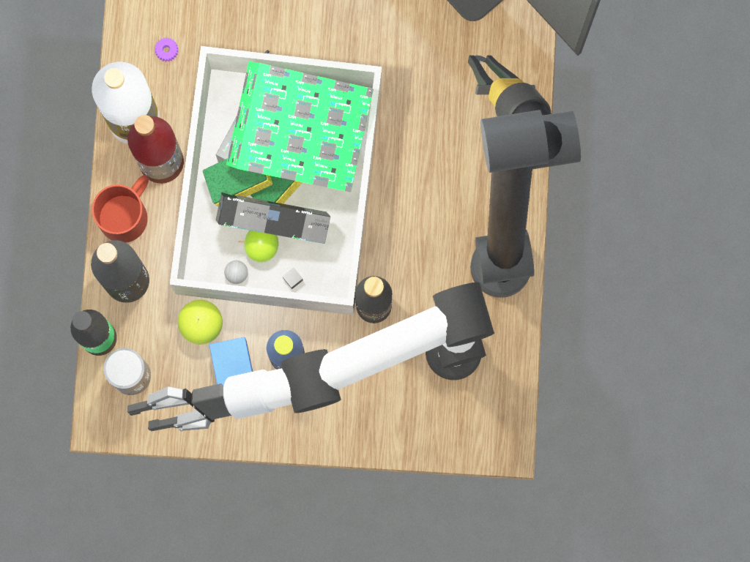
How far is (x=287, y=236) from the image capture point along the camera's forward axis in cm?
385.2

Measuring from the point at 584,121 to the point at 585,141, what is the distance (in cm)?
4.2

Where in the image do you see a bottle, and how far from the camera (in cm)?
(155, 148), 375.2 cm

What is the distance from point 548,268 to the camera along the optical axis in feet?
15.456

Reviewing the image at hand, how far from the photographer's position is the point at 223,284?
3936 millimetres

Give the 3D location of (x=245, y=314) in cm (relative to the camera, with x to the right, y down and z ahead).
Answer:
(-21.6, 5.6, 393.2)

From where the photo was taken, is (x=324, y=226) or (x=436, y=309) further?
(x=324, y=226)

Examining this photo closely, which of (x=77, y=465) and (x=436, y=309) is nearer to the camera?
(x=436, y=309)

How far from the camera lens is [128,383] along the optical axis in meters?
3.793

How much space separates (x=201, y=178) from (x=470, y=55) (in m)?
0.551

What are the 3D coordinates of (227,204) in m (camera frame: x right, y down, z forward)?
(-0.240, -0.125, 3.822)

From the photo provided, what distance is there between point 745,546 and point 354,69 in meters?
1.388

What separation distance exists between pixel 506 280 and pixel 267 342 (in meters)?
0.411

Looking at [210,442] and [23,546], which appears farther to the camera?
[23,546]

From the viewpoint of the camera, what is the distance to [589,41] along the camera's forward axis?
4.778m

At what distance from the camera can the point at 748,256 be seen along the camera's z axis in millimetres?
4714

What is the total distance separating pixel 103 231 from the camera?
12.726 ft

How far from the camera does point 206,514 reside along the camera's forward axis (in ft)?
15.225
